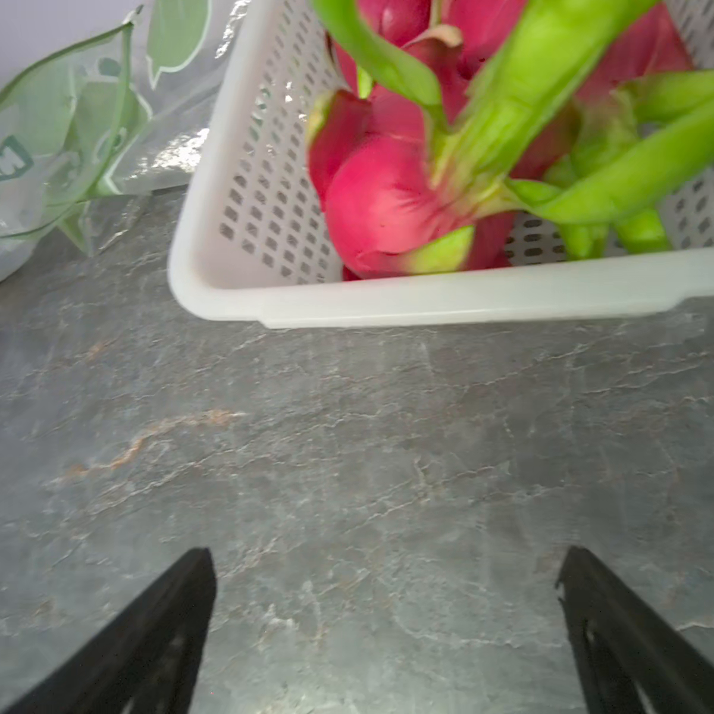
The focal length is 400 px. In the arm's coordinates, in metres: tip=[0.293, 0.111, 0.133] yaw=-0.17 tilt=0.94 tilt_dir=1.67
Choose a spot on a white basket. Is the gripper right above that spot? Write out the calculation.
White basket: at (263, 209)
Going straight down, the gripper lands at: (467, 560)
Error right in the picture ≈ -0.091 m
Error up in the picture ≈ 0.168 m
Picture right, in the arm's axes = (cos(yaw), sin(yaw)) = (cos(-0.17), sin(-0.17)) = (0.986, -0.169)
Picture up, in the arm's axes = (-sin(yaw), cos(yaw)) = (0.169, 0.986)
Move = error right × picture right + error up × picture up = -0.091 × (0.986, -0.169) + 0.168 × (0.169, 0.986) = (-0.061, 0.181) m
Target = tip + move = (0.293, 0.111) + (-0.061, 0.181) = (0.232, 0.292) m
Length of the move = √((-0.061)² + 0.181²) = 0.191 m
Lined up (within 0.02 m)? 0.191 ≥ 0.02, so no
